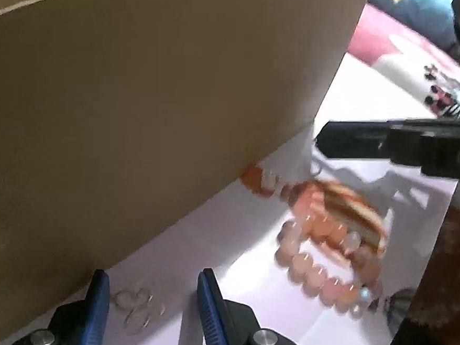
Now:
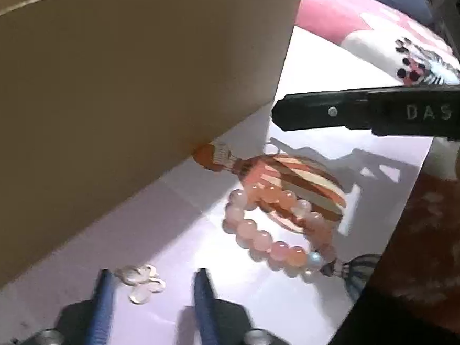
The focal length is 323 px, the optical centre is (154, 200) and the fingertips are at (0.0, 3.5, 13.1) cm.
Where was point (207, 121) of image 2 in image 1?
[252, 142]
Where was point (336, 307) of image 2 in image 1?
[378, 343]
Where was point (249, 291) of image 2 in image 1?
[303, 328]
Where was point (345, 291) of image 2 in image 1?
[386, 327]
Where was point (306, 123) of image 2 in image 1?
[353, 153]
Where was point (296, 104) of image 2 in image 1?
[345, 134]
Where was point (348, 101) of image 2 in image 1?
[392, 135]
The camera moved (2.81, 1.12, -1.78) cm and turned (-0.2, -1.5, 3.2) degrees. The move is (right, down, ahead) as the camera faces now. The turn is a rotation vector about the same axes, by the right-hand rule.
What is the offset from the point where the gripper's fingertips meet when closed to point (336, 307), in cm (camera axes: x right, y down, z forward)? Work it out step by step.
In image 1: (378, 343)
Lens distortion: too large to triangulate
Estimated depth ≈ 13.2 cm
Right of the camera ≈ 8.8 cm
Down from the camera ≈ 5.2 cm
Offset = (right, down, depth) - fingertips = (8.8, 5.2, 13.2) - (0.0, 3.5, 13.1) = (8.8, 1.7, 0.1) cm
Between the fingers? no
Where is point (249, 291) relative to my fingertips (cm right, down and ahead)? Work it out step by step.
In image 1: (303, 328)
Lens distortion: too large to triangulate
Estimated depth ≈ 13.9 cm
Right of the camera ≈ 4.3 cm
Down from the camera ≈ 4.2 cm
Offset = (right, down, depth) - fingertips = (4.3, 4.2, 13.9) - (0.0, 3.5, 13.1) = (4.3, 0.7, 0.8) cm
Between the fingers? maybe
